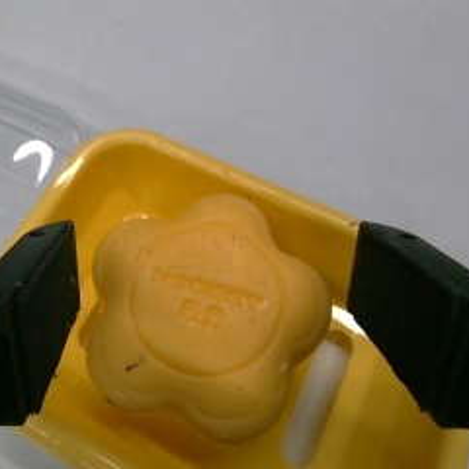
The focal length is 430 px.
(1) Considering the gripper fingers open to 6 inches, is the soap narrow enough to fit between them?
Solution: yes
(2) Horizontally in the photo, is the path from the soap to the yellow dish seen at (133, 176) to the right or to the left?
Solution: left
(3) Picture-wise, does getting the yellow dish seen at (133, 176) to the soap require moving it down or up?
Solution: down
